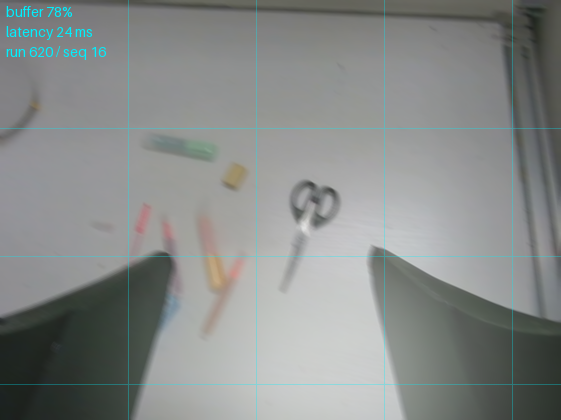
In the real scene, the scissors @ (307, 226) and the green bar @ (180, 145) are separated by 0.227 metres, point to point.
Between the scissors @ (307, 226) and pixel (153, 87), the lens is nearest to the scissors @ (307, 226).
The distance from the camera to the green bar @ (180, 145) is 0.520 metres.
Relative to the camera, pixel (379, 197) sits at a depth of 0.487 metres.
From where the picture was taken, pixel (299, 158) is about 0.516 metres away.
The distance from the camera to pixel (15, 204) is 0.518 metres.
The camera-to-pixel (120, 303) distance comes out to 0.103 metres.
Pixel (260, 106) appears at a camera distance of 0.552 metres.
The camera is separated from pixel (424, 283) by 0.100 metres.
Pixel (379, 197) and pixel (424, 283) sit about 0.401 metres from each other.
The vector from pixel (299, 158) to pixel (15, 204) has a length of 0.436 metres.
